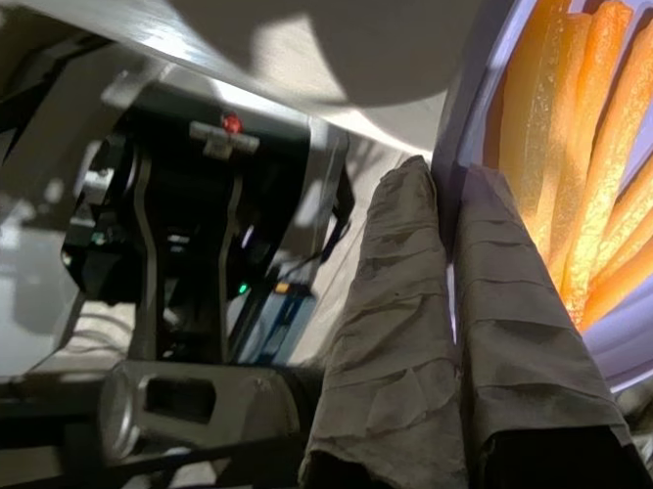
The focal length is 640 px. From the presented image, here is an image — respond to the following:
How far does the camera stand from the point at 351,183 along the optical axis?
41.80 inches

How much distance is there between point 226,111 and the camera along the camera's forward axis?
876 millimetres

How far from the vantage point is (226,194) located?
38.13 inches

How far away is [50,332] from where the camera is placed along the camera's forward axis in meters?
0.956

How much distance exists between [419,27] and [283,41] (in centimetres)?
5.9

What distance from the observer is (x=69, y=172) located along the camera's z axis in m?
0.818

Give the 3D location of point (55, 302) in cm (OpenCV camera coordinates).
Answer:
(-37.6, 8.0, 92.6)

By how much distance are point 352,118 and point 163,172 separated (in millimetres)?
688

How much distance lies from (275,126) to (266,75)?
694mm

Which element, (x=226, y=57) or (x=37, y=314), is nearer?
(x=226, y=57)

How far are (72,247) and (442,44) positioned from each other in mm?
759

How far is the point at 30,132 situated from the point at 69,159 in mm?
53

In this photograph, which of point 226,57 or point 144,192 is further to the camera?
point 144,192

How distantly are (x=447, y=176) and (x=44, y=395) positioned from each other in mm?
1284

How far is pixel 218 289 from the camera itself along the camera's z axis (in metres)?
0.964

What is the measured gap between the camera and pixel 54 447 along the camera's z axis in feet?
4.269

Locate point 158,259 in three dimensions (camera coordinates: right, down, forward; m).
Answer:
(-0.233, 0.020, 0.919)

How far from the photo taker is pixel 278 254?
1.025 metres

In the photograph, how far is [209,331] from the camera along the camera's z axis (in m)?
0.949

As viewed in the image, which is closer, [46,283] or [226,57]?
[226,57]

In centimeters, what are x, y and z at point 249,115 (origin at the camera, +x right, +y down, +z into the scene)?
(-10.5, -18.0, 89.2)
